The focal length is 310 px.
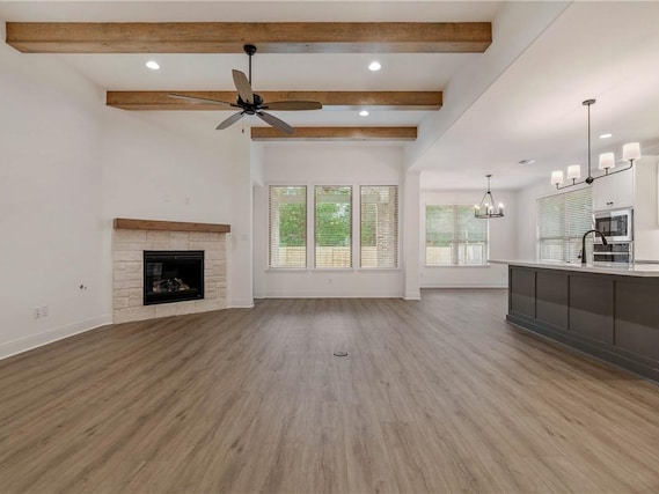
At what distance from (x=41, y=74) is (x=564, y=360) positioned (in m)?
6.70

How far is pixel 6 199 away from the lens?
3.39 m

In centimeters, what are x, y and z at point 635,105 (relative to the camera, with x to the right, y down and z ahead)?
(368, -170, 358)

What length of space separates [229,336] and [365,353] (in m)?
1.86

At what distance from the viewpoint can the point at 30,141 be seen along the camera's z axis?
3.67 meters

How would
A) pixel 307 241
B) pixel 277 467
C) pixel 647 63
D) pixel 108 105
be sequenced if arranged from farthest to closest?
pixel 307 241 > pixel 108 105 > pixel 647 63 > pixel 277 467

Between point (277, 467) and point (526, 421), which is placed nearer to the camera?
point (277, 467)

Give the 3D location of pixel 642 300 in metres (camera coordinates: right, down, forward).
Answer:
(2.89, 0.49, 2.75)

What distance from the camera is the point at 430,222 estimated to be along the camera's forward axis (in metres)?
9.29

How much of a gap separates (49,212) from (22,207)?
0.33 metres

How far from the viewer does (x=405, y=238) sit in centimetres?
700

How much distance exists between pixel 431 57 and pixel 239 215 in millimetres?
4248

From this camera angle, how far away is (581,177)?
6.92 m

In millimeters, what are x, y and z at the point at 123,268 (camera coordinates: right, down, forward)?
(-3182, 342, 4989)

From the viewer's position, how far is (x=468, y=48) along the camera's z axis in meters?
3.16

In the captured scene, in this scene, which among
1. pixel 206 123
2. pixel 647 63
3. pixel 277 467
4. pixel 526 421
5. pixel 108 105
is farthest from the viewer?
pixel 206 123

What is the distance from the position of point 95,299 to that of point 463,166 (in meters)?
6.91

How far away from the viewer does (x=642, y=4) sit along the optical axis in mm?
1980

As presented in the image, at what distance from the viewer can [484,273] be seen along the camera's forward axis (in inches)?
359

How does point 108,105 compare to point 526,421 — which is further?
point 108,105

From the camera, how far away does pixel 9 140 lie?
344cm

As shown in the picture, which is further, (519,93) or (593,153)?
(593,153)

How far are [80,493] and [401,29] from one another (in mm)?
4195
